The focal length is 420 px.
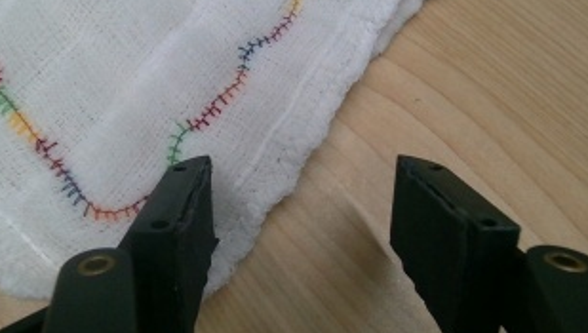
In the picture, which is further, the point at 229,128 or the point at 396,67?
the point at 396,67

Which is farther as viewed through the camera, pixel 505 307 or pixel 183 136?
pixel 183 136

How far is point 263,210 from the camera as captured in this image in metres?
0.111

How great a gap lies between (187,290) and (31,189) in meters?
0.047

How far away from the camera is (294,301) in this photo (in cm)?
10.6

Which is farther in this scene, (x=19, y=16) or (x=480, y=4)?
(x=480, y=4)

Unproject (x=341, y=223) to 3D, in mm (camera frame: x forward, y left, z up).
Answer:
(116, -13, -16)

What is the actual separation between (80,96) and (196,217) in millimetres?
49

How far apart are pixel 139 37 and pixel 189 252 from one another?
8.2cm

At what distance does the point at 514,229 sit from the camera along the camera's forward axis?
0.067 metres

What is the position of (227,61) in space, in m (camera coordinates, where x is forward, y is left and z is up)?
(0.124, 0.020, 0.032)

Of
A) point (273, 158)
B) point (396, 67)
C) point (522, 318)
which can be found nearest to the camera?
point (522, 318)

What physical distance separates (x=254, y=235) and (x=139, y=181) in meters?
0.033

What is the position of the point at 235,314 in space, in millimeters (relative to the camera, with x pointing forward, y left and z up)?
(103, 15, -37)

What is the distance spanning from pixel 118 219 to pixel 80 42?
0.064 metres

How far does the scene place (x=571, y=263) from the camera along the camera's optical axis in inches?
2.61

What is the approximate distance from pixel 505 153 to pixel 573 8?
76 millimetres

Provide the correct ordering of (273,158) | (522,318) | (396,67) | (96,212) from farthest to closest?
(396,67) > (273,158) > (96,212) > (522,318)

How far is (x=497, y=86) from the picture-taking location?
0.468 feet

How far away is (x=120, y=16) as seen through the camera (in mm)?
125

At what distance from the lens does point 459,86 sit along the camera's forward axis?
0.140 metres

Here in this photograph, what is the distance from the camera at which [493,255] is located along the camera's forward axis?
0.068m

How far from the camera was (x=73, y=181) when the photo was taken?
90mm
